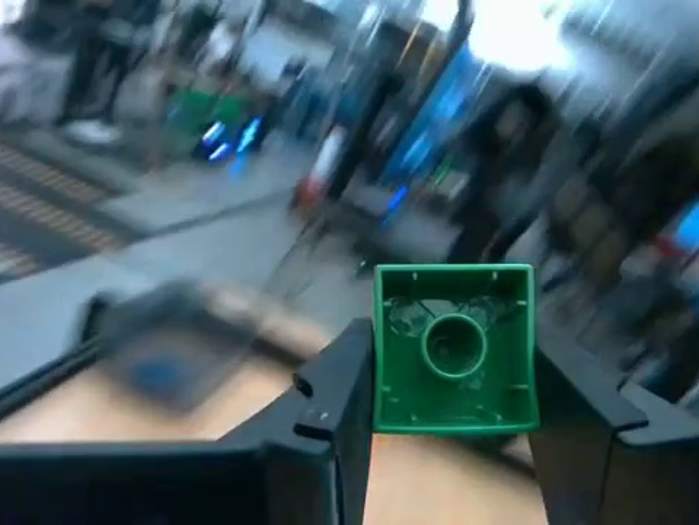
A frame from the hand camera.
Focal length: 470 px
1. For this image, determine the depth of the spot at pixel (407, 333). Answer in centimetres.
The spot at pixel (407, 333) sits about 9.9 cm away.
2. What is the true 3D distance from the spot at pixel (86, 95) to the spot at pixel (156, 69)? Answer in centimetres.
Just about 65.1 cm.
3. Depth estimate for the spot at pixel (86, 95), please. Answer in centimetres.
Looks like 420.2 cm.
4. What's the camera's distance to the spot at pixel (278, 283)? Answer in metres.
3.280 m or so.
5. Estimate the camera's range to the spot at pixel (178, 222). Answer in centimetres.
The spot at pixel (178, 222) sits about 357.7 cm away.
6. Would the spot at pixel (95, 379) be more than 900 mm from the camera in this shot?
no
